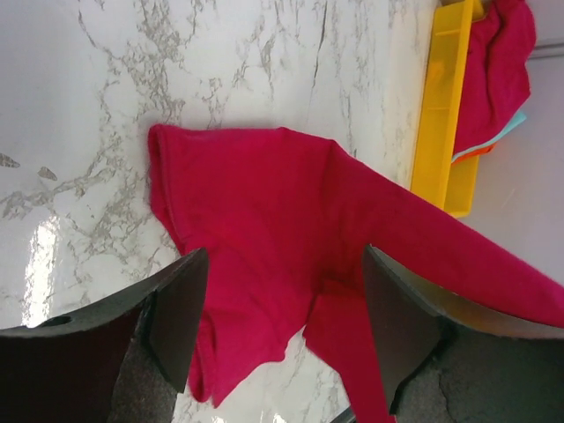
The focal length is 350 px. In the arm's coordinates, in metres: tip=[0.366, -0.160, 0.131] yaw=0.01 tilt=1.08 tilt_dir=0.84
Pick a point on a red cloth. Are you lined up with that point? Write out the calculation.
Red cloth: at (285, 211)
Where the gripper would land if lowered vertically: (139, 222)
Error right in the image ≈ 0.133 m
Error up in the image ≈ -0.008 m, ignoring height (the point only appears above the landing spot because of the viewpoint)
Image right, in the arm's axes = (cos(yaw), sin(yaw)) = (cos(0.01), sin(0.01)) = (1.000, 0.010)
Image up, in the arm's axes = (-sin(yaw), cos(yaw)) = (-0.010, 1.000)
Move = error right · image right + error up · image up = 0.133 · (1.000, 0.010) + (-0.008) · (-0.010, 1.000) = (0.133, -0.007) m
New position = tip + move = (0.366, -0.160) + (0.133, -0.007) = (0.499, -0.167) m
Length of the move = √(0.133² + (-0.007)²) = 0.133 m
Lined up (within 0.02 m)? 0.133 ≥ 0.02, so no
